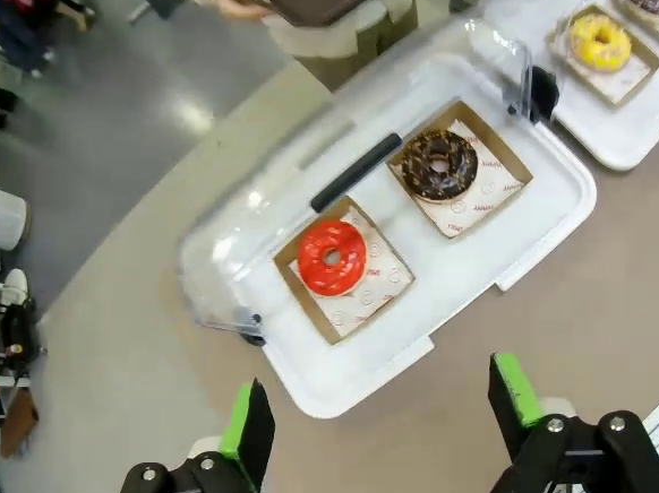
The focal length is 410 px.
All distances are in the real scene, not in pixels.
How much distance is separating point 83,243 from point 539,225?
2182 mm

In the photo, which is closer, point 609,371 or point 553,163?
point 609,371

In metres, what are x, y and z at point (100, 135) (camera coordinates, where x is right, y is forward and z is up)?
(-1.354, 2.104, 0.659)

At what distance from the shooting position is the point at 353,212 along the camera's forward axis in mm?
525

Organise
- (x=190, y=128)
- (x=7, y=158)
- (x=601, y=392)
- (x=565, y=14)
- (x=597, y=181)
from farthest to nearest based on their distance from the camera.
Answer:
1. (x=7, y=158)
2. (x=190, y=128)
3. (x=565, y=14)
4. (x=597, y=181)
5. (x=601, y=392)

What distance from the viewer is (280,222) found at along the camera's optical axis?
0.56 metres

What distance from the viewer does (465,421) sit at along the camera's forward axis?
437mm

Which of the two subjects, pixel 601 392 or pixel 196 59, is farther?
pixel 196 59

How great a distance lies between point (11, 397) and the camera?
1615mm

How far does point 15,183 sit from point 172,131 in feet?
5.66

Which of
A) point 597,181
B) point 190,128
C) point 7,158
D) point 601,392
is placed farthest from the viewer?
point 7,158

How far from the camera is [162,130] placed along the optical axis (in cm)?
190.0

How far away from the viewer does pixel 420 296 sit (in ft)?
1.57

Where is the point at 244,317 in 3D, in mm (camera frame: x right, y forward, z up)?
(-109, 508, -89)

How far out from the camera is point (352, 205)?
20.59 inches

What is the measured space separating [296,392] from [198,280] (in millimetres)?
218

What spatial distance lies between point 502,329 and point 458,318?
55 mm

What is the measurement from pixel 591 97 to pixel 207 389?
2.213 feet

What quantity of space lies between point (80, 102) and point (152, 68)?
2.253 ft

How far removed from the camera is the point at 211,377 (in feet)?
1.83

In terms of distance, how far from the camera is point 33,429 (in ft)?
5.11

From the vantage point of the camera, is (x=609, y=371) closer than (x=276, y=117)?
Yes

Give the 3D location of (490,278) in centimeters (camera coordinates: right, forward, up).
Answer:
(18.7, 45.1, -3.7)
